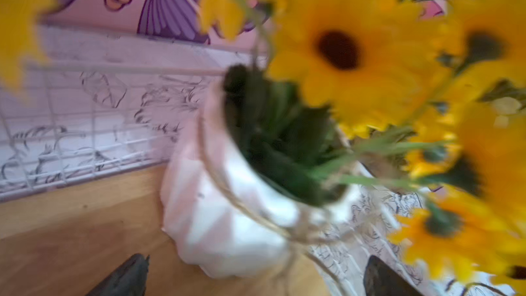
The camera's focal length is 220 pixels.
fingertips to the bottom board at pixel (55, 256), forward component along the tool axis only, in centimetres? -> The bottom board at pixel (55, 256) is 0.6 centimetres ahead.
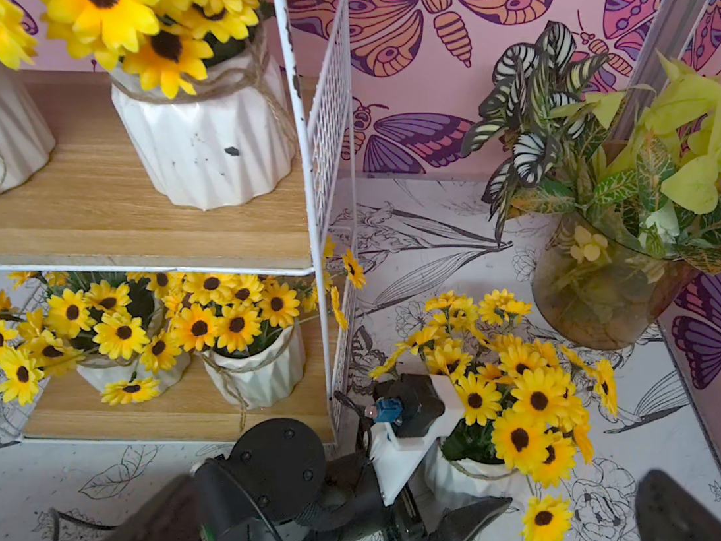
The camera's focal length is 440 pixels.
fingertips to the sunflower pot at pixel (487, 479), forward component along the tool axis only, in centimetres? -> The sunflower pot at pixel (487, 479) is 17.4 centimetres ahead.
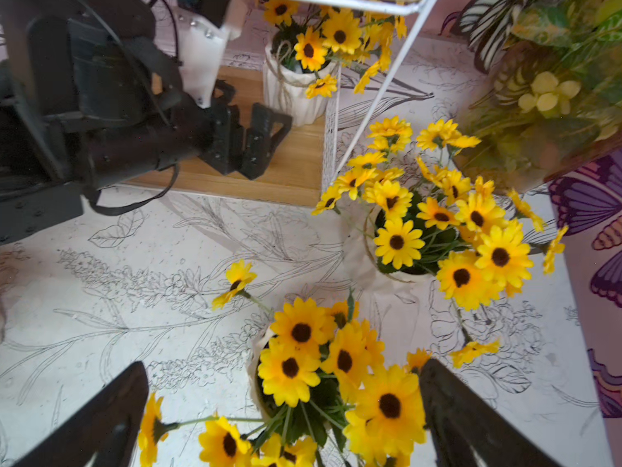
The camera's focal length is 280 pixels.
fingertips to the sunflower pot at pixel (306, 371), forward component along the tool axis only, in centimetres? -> The sunflower pot at pixel (306, 371) is 5.7 centimetres ahead.
